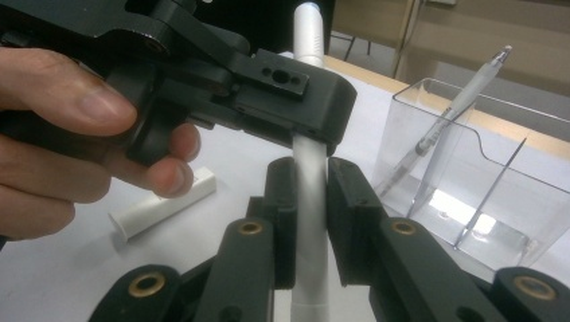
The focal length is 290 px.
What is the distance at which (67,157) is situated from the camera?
0.357 ft

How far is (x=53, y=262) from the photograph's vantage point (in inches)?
8.55

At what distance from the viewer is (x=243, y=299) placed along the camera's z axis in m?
0.047

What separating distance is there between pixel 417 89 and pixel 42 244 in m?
0.327

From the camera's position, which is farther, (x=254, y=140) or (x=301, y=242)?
(x=254, y=140)

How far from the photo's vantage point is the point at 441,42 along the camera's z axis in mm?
1512

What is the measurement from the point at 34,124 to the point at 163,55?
0.056 metres

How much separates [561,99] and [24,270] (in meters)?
1.843

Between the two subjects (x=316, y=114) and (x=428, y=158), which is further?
(x=428, y=158)

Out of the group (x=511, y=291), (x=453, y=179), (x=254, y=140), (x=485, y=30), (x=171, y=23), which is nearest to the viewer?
(x=511, y=291)

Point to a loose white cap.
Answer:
(164, 204)

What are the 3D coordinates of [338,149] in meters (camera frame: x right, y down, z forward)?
(0.063, -0.015, 0.338)

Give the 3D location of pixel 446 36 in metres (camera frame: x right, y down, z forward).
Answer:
(0.836, -0.644, 1.484)

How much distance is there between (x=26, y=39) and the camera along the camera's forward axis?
0.108 meters

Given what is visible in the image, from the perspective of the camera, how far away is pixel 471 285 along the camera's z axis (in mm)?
51

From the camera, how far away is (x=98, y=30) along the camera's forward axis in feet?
0.290

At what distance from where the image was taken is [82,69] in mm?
93

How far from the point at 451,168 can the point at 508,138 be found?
61 millimetres
